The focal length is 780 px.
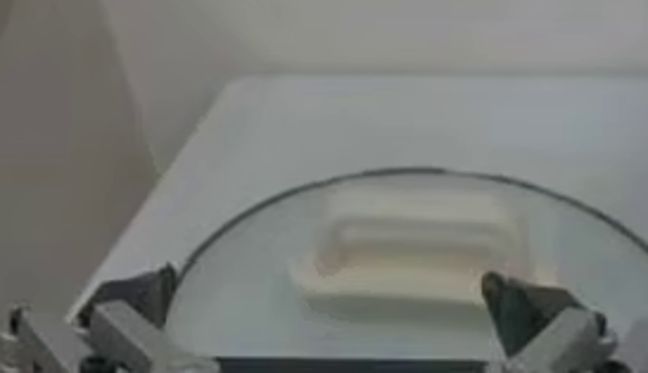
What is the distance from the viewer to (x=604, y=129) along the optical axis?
0.590m

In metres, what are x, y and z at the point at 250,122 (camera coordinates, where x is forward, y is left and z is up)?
(0.651, 0.062, 0.054)

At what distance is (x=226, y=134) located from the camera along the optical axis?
63.3cm

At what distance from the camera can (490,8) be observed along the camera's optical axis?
0.673 meters

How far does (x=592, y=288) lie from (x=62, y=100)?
23.22 inches

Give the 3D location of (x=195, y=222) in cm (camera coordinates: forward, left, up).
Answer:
(52.7, 8.6, -2.3)

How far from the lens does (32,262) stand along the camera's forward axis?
954 mm

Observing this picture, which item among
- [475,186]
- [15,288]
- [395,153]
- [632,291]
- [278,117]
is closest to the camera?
[632,291]

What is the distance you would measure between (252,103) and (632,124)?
0.308 metres

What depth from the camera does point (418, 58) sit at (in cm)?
70.7

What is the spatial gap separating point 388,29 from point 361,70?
0.046 meters

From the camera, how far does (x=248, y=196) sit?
0.552 m

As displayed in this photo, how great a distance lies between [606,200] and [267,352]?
24.6 centimetres

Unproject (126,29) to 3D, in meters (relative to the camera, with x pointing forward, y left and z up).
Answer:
(0.760, 0.196, 0.156)

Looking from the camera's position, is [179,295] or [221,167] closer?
[179,295]

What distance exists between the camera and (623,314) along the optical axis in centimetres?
42.2

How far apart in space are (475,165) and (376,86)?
15.8cm

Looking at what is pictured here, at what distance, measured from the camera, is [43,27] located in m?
0.779

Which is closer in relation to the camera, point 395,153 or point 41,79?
point 395,153

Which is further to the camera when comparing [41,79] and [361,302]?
[41,79]

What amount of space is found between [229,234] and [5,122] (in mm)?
462

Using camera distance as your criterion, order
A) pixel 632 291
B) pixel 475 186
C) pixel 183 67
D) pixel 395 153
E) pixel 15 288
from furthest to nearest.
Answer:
1. pixel 15 288
2. pixel 183 67
3. pixel 395 153
4. pixel 475 186
5. pixel 632 291

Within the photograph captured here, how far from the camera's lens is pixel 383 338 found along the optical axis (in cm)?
42.0
